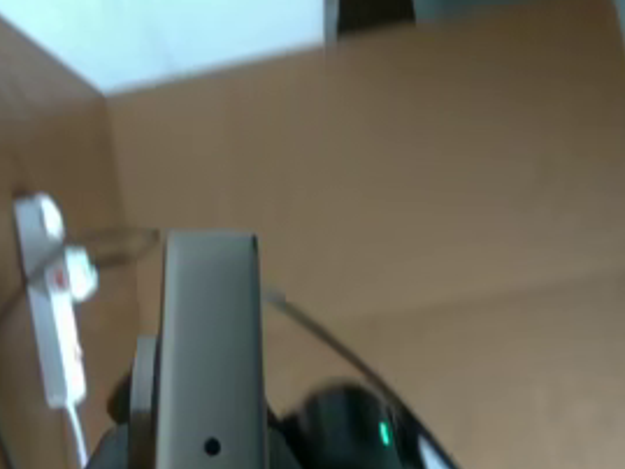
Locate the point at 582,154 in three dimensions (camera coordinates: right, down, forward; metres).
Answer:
(0.374, -0.114, 1.113)

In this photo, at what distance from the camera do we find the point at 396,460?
1.369 ft

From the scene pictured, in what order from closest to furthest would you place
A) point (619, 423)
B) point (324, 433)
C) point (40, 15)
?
point (324, 433)
point (40, 15)
point (619, 423)

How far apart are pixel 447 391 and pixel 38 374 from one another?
0.611m

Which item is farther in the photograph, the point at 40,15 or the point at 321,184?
the point at 321,184

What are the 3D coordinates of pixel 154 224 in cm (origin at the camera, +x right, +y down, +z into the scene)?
(-24.8, -1.7, 116.1)

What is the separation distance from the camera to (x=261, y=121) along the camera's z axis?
1147mm

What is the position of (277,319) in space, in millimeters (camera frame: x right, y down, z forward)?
(-56, 126, 1147)

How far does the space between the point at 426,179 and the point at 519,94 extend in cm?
17.9

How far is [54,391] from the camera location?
2.356 feet

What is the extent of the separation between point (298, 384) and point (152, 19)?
570mm

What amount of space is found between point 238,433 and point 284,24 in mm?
979

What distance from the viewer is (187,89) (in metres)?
1.158

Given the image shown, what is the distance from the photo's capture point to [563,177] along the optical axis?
1.114 meters

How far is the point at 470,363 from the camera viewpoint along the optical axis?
3.667 feet

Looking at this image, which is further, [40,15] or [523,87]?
[523,87]

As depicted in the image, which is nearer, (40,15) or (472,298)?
(40,15)

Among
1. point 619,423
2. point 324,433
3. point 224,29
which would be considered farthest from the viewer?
point 619,423

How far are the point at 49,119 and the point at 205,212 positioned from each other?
1.071ft

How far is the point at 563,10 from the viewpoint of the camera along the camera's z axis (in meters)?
1.111

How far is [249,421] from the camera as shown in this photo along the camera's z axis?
7.9 cm

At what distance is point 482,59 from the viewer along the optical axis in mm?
1121

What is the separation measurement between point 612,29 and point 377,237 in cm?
44.0
